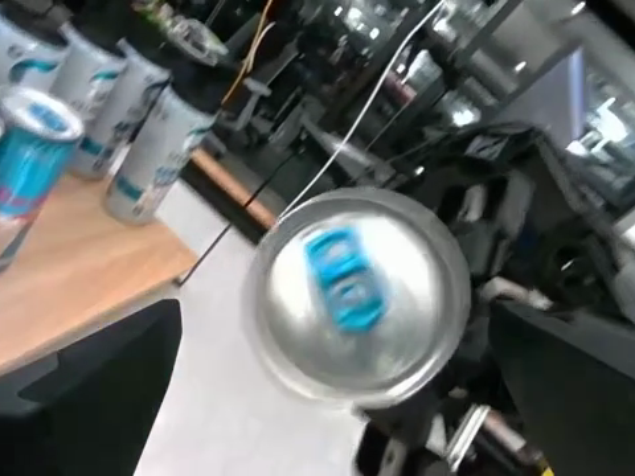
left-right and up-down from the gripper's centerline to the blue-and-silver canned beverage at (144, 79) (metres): 0.160 to the left; 0.063 up
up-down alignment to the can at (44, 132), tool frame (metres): 0.030 up
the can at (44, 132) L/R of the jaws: left
